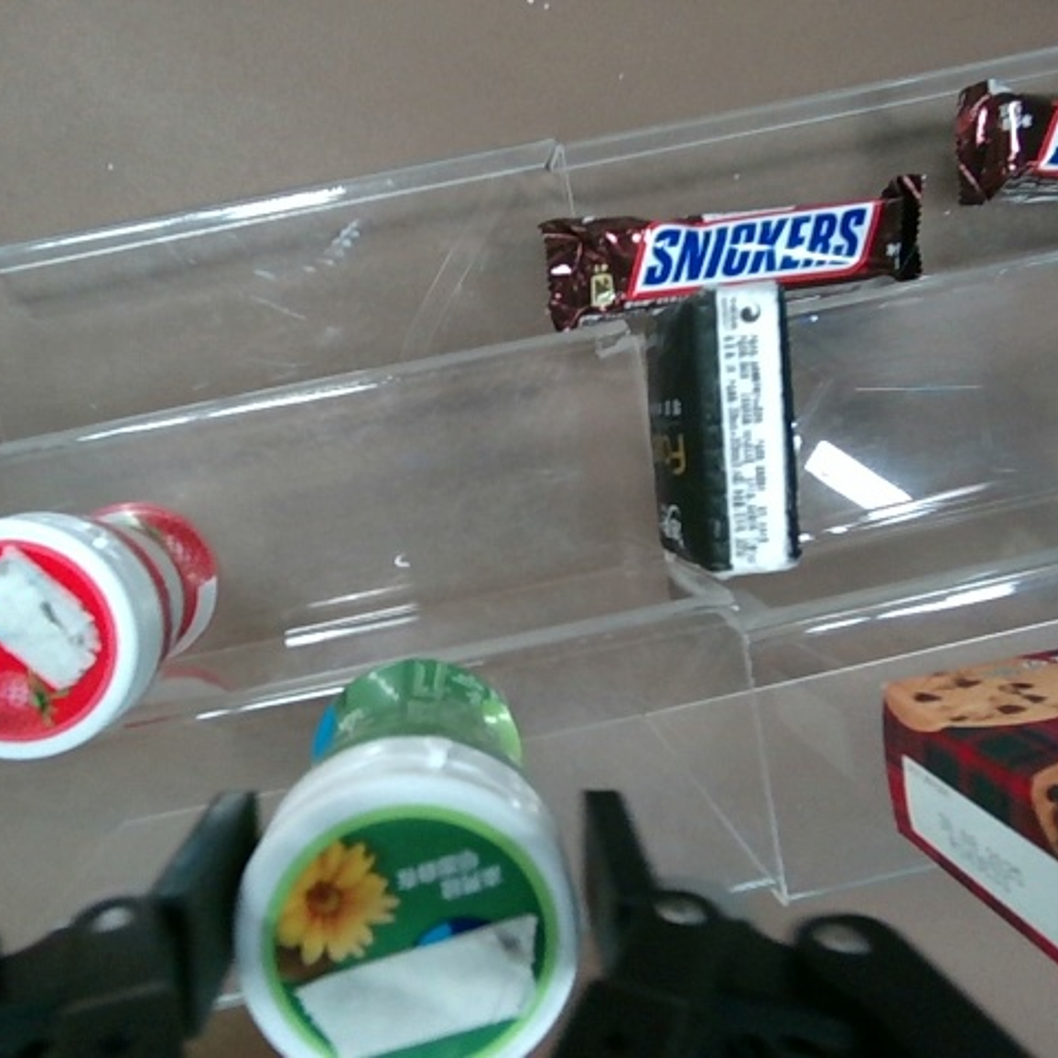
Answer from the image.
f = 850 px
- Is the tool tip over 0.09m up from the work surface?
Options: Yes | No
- Yes
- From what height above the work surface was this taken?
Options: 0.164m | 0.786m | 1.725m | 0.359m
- 0.359m
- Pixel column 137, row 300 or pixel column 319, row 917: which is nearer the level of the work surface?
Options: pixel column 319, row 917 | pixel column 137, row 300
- pixel column 137, row 300
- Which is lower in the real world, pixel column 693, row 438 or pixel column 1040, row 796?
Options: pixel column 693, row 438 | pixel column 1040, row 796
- pixel column 693, row 438
